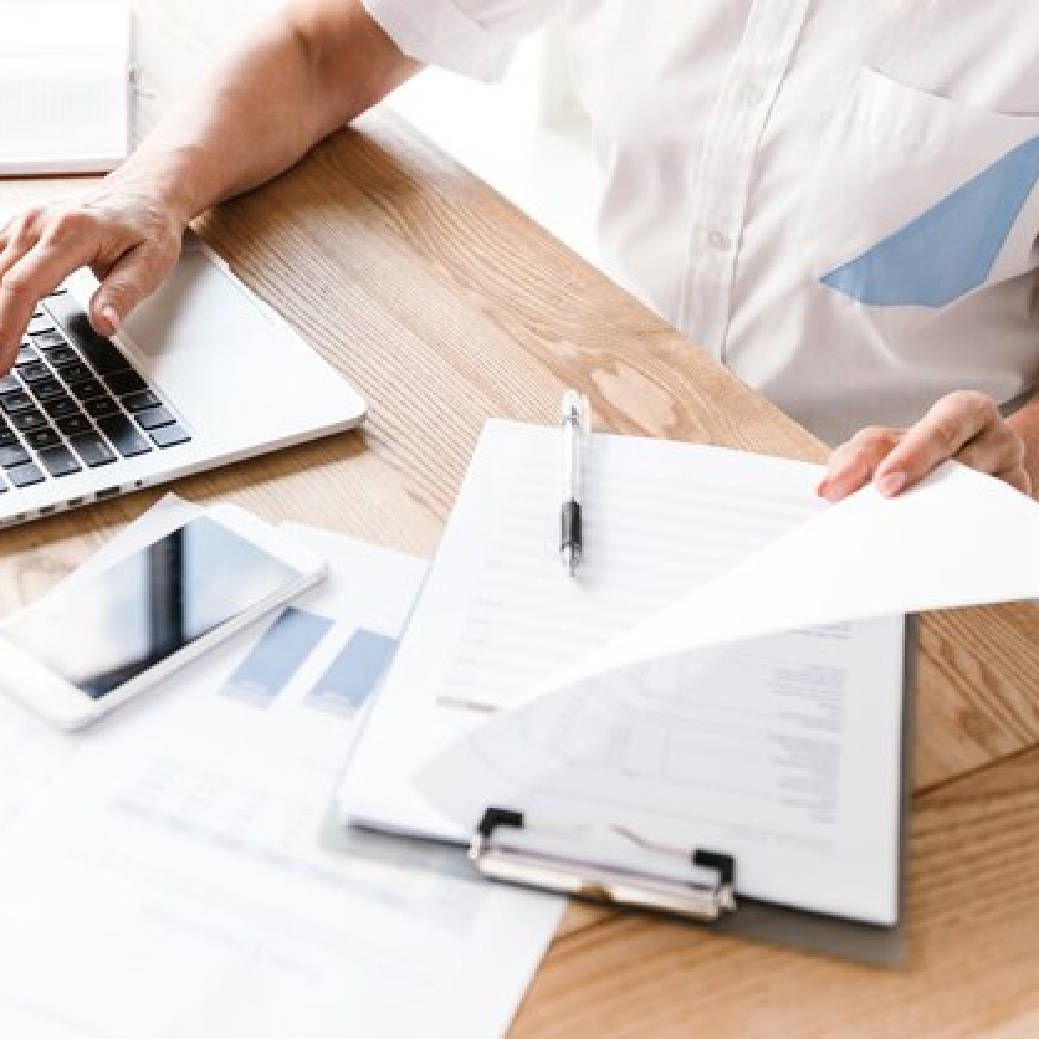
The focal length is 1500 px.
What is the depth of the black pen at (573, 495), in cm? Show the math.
Opposite edges: (577, 391), (574, 576)
Physical size across the line of sight ≈ 9.9 cm
Size in pixels = √((577 − 574)² + (576 − 391)²) = 185 px
Distance = focal length × physical size ÷ size in pixels = 1500 × 9.9 ÷ 185 = 80.3 cm
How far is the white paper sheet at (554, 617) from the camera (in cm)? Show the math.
Opposite edges: (340, 818), (736, 450)
Physical size across the line of sight ≈ 27.0 cm
Size in pixels = √((736 − 340)² + (818 − 450)²) = 541 px
Distance = focal length × physical size ÷ size in pixels = 1500 × 27.0 ÷ 541 = 74.9 cm
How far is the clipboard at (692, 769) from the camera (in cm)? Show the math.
Opposite edges: (480, 817), (908, 817)
Physical size across the line of sight ≈ 17.1 cm
Size in pixels = 908 − 480 = 428 px
Distance = focal length × physical size ÷ size in pixels = 1500 × 17.1 ÷ 428 = 59.9 cm
